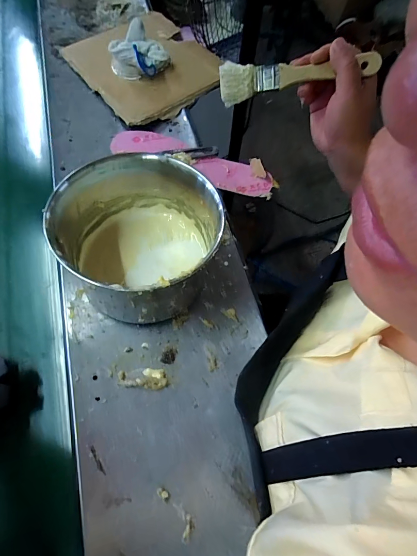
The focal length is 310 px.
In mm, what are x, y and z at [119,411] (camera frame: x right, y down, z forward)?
(-93, 140, 329)

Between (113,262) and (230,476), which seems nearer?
(230,476)

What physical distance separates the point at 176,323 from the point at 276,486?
0.211m

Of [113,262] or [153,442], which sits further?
[113,262]

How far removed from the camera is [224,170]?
1.583 ft

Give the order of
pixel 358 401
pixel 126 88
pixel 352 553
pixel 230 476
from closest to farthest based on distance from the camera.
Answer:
pixel 352 553 < pixel 358 401 < pixel 230 476 < pixel 126 88

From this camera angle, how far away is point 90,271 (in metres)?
0.429

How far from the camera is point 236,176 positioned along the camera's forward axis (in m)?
0.481

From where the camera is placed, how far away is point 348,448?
0.168 meters

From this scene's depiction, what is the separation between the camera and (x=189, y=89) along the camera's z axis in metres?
0.560

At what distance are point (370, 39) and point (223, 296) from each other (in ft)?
8.124

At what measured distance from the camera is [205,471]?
31.8 centimetres

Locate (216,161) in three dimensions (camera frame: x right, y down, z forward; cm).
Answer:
(1.2, -18.1, 49.1)

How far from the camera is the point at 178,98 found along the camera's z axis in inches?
21.58

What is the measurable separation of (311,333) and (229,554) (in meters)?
0.221

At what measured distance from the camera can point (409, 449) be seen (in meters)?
0.140

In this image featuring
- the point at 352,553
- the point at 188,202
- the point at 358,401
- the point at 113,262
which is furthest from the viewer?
the point at 113,262

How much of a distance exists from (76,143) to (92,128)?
42 mm

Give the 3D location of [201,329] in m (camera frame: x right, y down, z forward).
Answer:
(-0.009, 0.064, 0.387)

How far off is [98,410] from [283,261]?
1.102 m

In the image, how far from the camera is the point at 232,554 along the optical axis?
0.293m

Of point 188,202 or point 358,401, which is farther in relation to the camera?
point 188,202

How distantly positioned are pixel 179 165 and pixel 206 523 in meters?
0.371
